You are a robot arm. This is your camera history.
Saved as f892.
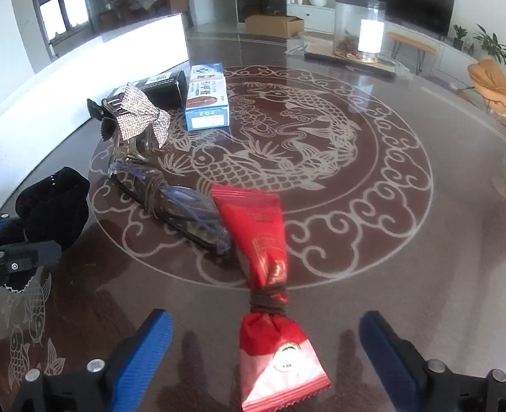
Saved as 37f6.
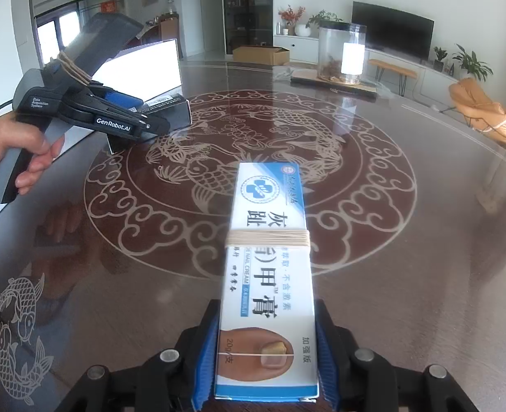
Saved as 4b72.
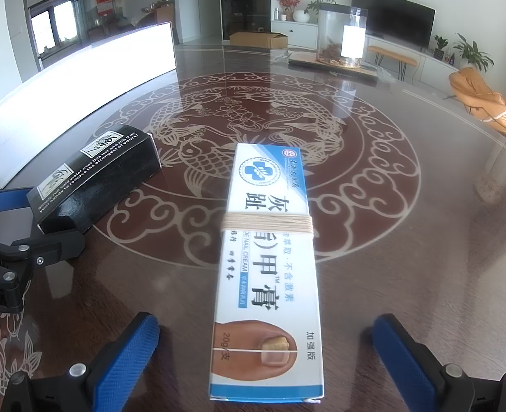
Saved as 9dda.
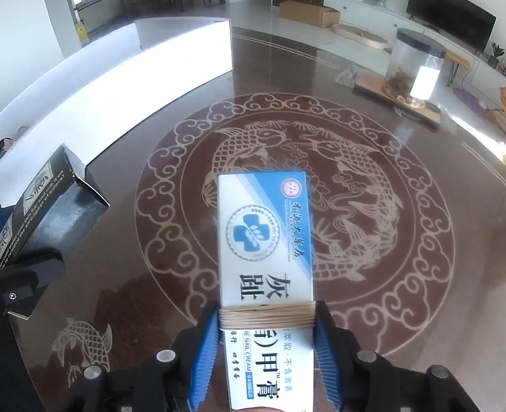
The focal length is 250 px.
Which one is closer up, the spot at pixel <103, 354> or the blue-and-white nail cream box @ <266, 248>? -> blue-and-white nail cream box @ <266, 248>
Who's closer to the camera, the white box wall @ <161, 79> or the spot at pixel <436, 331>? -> spot at pixel <436, 331>
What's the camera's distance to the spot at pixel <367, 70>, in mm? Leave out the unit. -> 401
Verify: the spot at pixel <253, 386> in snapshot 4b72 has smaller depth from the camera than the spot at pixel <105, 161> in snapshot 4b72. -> Yes.
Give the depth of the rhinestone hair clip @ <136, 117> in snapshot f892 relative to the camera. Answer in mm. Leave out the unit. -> 173
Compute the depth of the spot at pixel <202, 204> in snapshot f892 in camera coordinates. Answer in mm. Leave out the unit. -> 155
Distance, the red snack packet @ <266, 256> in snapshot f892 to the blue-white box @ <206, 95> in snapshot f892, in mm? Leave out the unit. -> 187
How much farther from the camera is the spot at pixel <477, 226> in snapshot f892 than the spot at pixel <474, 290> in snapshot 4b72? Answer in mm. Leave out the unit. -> 40
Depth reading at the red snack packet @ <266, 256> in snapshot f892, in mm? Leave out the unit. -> 114
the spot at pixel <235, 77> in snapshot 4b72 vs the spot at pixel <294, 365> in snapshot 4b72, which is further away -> spot at pixel <235, 77> in snapshot 4b72
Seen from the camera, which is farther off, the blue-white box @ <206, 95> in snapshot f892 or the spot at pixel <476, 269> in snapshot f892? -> blue-white box @ <206, 95> in snapshot f892
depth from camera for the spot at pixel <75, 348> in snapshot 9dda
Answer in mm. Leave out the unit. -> 156
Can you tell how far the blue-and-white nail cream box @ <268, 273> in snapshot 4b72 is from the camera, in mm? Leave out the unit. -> 98
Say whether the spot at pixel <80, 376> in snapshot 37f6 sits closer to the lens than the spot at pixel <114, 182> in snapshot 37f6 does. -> Yes.
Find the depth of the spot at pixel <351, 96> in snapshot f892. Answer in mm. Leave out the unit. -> 271
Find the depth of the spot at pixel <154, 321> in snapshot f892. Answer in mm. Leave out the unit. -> 91
